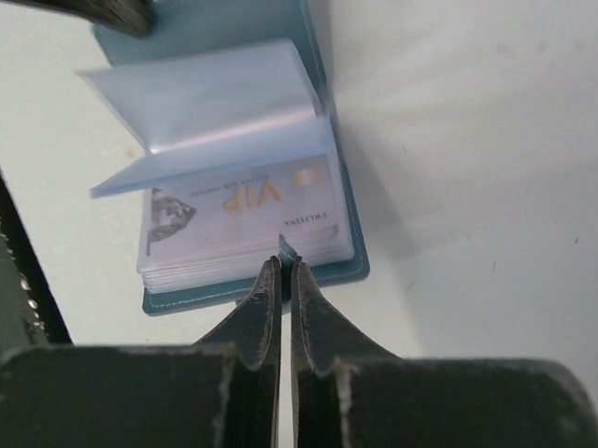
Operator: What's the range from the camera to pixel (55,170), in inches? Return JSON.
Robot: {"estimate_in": 9.3}
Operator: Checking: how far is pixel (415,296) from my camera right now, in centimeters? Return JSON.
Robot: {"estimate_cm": 20.9}
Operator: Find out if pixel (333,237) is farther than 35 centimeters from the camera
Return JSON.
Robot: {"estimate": false}
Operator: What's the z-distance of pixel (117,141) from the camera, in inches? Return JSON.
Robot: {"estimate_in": 8.9}
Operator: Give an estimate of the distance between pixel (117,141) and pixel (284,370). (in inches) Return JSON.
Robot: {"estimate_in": 7.8}
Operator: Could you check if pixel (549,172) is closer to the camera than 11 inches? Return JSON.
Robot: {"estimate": true}
